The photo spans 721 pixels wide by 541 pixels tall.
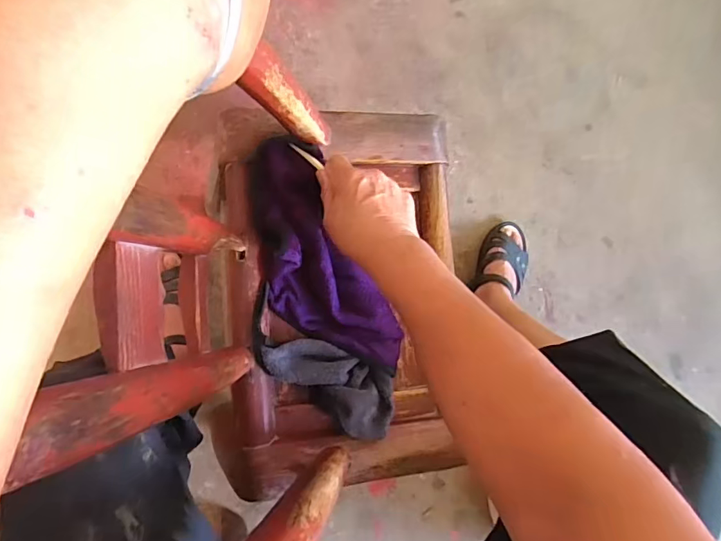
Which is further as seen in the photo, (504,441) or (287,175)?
(287,175)

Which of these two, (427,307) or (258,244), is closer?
(427,307)

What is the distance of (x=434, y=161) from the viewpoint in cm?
52.0

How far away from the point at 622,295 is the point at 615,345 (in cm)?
48.8

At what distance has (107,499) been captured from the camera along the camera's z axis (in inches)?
9.84

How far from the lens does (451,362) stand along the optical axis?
1.053 feet

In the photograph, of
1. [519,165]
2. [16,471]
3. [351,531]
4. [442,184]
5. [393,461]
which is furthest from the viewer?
[519,165]

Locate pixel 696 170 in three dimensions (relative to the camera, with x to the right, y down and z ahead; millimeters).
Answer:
(608, -182, 907)

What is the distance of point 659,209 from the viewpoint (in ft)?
3.067

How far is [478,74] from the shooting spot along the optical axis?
0.888 m

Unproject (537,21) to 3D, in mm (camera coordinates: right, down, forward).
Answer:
(342, -488, 944)

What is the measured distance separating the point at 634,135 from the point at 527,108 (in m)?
0.204

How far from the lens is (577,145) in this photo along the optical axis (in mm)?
943

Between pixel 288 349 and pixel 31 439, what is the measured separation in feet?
1.030

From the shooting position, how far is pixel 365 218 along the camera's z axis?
40.2 centimetres

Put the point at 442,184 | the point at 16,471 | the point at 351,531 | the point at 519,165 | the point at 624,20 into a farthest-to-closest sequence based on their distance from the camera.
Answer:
1. the point at 624,20
2. the point at 519,165
3. the point at 351,531
4. the point at 442,184
5. the point at 16,471

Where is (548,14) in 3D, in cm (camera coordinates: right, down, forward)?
(36.6, -50.4, 95.0)

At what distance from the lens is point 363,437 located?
0.452 m

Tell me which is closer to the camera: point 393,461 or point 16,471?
point 16,471

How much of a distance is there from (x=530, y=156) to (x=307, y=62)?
45.5cm

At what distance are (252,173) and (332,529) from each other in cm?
61.2

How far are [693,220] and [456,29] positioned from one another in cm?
57.4

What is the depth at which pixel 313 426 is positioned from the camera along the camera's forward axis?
1.544ft
